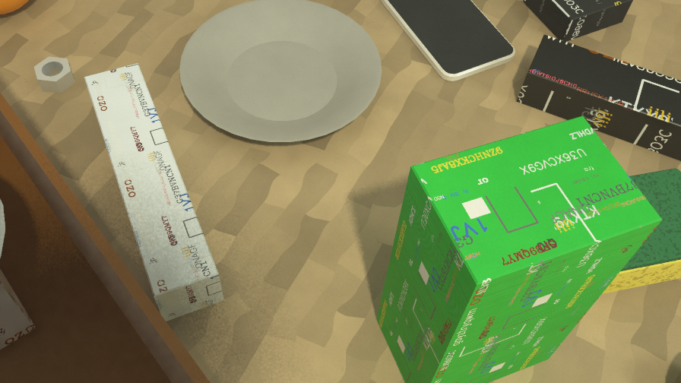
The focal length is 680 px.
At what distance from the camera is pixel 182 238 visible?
42.7 centimetres

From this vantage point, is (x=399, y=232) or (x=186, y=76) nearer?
(x=399, y=232)

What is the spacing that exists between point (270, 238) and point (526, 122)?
22.9 cm

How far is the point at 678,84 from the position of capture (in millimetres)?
532

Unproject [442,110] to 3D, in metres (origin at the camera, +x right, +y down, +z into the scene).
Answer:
(0.083, -0.066, 0.551)

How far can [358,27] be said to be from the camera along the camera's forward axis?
0.572 metres

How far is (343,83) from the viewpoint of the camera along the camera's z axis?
55.4 cm

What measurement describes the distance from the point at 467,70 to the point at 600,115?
0.112m

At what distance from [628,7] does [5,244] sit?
0.544 meters

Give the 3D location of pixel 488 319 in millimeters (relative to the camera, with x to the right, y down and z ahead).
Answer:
(69, 60, 317)

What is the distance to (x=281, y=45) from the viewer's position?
22.81 inches

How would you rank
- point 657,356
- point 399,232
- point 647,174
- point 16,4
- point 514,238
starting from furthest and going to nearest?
point 16,4 > point 647,174 > point 657,356 > point 399,232 > point 514,238

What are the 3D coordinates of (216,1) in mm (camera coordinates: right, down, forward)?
(-112, -172, 613)

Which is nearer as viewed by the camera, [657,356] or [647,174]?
[657,356]

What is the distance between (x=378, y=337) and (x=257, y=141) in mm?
181

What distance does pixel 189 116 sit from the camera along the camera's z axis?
0.534m

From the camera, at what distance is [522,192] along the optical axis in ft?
0.987

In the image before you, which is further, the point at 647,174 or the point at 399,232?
the point at 647,174

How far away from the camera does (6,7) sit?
0.564 m

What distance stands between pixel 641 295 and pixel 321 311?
21.9 centimetres

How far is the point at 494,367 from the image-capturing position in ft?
1.300

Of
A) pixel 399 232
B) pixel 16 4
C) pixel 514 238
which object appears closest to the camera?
pixel 514 238

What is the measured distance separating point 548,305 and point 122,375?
253 mm
